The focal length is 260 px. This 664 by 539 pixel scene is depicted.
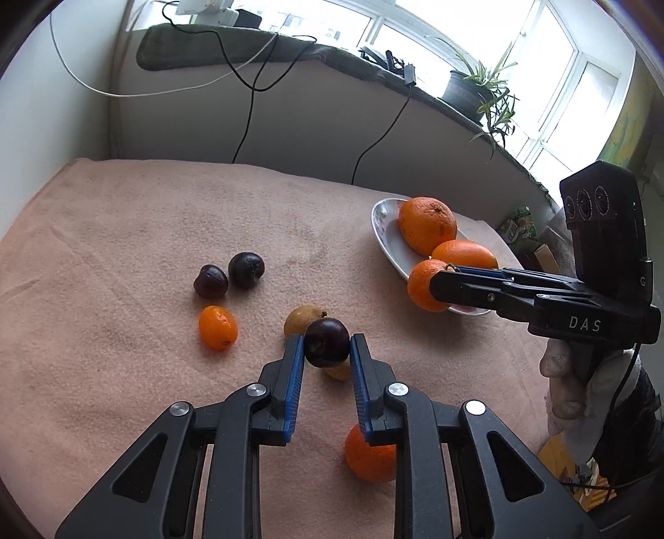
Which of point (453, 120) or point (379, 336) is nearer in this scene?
point (379, 336)

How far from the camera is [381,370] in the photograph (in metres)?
0.09

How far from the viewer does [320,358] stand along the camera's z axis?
0.11 metres

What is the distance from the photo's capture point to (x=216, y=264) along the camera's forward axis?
0.614ft

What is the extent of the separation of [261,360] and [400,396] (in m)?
0.10

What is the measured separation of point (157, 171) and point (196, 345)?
8.84 inches

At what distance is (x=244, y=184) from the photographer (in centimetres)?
26.6

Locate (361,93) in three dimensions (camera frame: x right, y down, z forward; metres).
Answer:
(0.062, -0.327, 0.369)

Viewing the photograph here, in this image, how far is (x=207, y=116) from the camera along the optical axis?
332 mm

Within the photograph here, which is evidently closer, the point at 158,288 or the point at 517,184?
the point at 158,288

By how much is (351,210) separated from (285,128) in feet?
0.72

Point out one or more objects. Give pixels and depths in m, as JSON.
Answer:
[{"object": "small round dark purple plum", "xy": [327, 342], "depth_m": 0.113}, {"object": "peach cloth-covered worktop", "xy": [125, 232], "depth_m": 0.168}]

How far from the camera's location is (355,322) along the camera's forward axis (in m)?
0.20

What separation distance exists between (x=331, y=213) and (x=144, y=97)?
386 millimetres

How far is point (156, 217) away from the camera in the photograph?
191mm

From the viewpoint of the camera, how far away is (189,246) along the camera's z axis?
0.617 feet

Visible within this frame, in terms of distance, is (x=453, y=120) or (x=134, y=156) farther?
(x=453, y=120)

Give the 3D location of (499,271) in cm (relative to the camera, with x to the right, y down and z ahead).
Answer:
(12.8, -0.3, 15.8)
